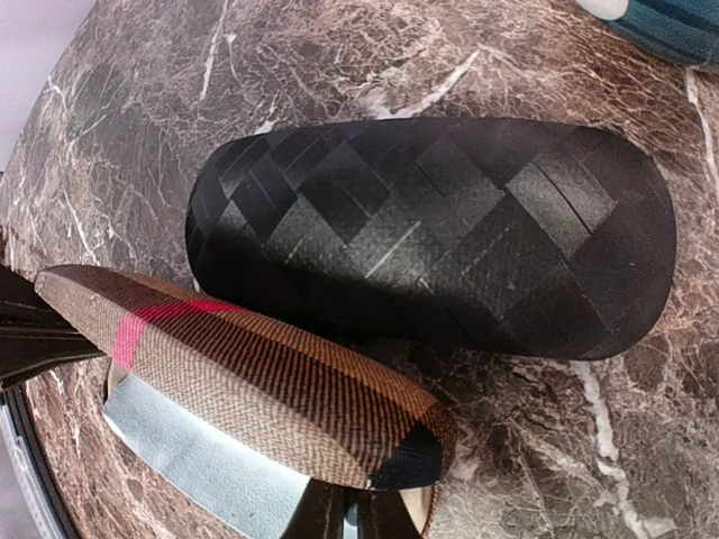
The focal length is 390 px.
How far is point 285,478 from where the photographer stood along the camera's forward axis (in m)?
0.12

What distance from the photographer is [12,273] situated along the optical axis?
0.11 metres

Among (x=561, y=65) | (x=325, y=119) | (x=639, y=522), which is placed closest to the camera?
(x=639, y=522)

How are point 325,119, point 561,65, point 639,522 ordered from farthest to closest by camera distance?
point 325,119, point 561,65, point 639,522

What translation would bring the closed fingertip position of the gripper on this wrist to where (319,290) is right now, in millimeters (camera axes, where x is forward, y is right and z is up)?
(11, -8, 47)

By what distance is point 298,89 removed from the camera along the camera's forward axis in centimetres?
16.0

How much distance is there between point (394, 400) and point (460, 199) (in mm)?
47

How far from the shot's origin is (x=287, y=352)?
82mm

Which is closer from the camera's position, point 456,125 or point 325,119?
point 456,125

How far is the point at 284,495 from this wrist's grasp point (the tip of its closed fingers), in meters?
0.04

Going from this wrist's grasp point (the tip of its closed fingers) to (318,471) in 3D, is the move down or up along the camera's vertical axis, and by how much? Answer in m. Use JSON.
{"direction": "up", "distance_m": 0.019}

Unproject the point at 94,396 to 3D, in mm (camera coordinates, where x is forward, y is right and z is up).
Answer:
(205, -166, -83)

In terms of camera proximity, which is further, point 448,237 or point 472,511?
point 472,511

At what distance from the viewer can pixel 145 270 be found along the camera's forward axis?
0.623 ft

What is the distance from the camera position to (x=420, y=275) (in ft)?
0.30

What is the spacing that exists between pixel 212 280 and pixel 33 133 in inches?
16.99

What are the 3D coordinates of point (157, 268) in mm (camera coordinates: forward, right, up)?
(185, -100, 1)

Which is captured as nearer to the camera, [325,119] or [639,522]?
[639,522]

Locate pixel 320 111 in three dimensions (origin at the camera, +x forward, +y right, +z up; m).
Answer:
(0.153, -0.012, 0.067)

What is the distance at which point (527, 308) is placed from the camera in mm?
82

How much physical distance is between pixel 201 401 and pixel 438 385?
0.08m

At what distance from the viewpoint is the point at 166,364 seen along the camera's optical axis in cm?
7.1

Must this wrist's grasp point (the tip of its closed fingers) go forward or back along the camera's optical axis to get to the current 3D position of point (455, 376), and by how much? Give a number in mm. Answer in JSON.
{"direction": "forward", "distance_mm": 25}

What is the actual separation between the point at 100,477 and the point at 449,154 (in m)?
0.28

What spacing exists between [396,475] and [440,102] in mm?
123

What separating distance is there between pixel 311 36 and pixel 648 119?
150mm

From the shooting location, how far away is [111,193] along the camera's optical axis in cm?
21.8
